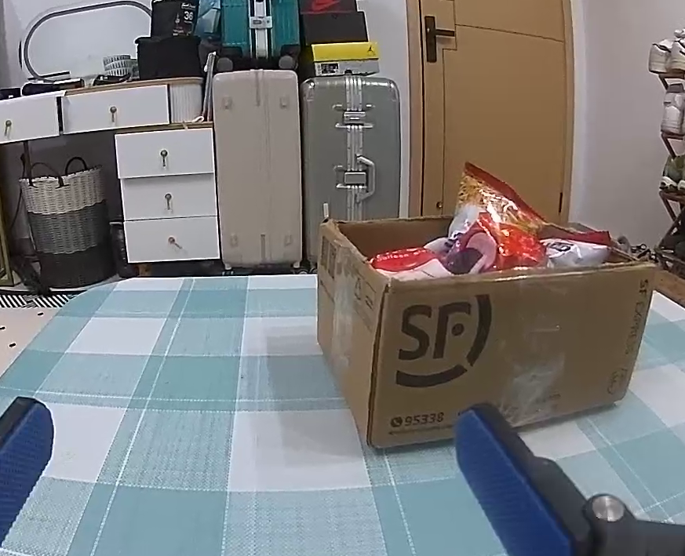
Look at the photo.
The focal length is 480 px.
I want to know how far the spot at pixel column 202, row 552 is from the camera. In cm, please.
roughly 23.0 cm

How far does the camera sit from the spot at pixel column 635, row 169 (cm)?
roughly 260.7 cm

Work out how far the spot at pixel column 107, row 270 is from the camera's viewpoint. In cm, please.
roughly 213.3 cm

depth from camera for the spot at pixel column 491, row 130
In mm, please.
roughly 2976 mm

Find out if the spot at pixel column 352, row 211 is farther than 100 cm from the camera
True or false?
true

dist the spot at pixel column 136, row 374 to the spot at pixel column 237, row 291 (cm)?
roughly 22.4 cm

